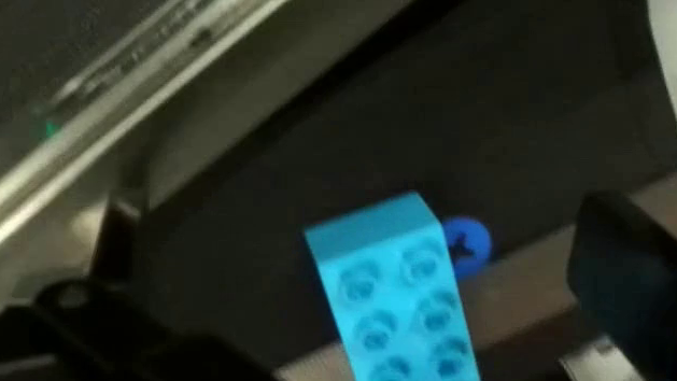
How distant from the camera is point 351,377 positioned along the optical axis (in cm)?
23.7

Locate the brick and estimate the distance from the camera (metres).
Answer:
(398, 310), 0.200 metres

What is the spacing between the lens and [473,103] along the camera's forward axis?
21.5 centimetres

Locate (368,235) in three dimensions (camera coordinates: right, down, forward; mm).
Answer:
(7, 11, 201)

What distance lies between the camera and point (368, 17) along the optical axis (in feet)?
0.407

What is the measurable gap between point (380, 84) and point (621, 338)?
3.39 inches

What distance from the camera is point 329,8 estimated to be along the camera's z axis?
0.121 metres

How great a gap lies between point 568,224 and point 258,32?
0.474ft

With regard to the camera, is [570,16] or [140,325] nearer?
[140,325]

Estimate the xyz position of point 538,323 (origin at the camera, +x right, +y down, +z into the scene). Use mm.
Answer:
(58, 39, 246)

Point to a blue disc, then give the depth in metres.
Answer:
[465,247], 0.230 metres

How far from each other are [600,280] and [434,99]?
7.0 centimetres

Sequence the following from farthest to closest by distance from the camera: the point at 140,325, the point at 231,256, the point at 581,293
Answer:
the point at 231,256 → the point at 581,293 → the point at 140,325

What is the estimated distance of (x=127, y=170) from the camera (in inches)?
5.00

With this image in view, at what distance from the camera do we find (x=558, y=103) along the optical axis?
22.2 centimetres

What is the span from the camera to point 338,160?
211 millimetres

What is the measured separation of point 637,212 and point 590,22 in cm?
7.6

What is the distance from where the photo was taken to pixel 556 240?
0.237 metres

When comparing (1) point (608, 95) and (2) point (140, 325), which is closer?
(2) point (140, 325)
